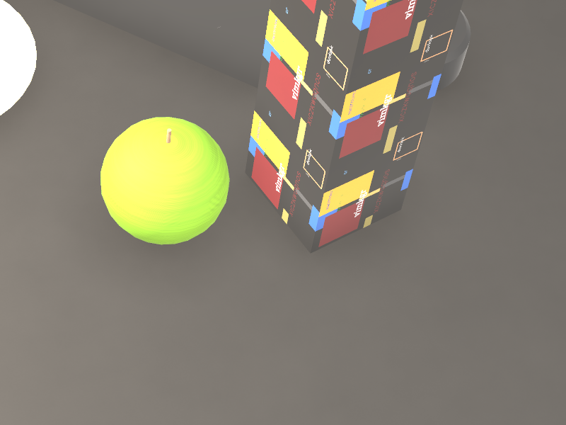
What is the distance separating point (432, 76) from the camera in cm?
78.7

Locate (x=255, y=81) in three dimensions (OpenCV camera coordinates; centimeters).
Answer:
(-1.9, -8.9, 93.7)

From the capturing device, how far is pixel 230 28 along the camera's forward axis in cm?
91.1

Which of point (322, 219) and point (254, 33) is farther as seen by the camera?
point (254, 33)

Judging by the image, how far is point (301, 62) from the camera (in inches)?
30.45

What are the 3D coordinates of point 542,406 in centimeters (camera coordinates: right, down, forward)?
(15.2, 11.4, 80.8)

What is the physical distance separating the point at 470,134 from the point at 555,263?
114mm

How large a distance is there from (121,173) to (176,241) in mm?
54

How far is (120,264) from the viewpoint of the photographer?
2.742 ft

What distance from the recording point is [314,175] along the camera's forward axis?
81.2 cm

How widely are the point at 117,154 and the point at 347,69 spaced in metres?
0.16

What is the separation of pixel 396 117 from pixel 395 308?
0.12m

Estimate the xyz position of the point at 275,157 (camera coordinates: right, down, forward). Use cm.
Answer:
(-0.5, -3.4, 84.6)

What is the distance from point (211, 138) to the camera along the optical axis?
0.83 metres

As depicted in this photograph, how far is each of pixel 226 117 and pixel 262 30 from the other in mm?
64

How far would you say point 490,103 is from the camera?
3.142 feet

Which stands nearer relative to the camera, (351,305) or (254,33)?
(351,305)

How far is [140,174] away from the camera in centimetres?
79.8

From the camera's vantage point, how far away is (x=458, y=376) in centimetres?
81.4

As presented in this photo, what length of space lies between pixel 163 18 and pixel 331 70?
220mm

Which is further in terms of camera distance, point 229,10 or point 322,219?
point 229,10
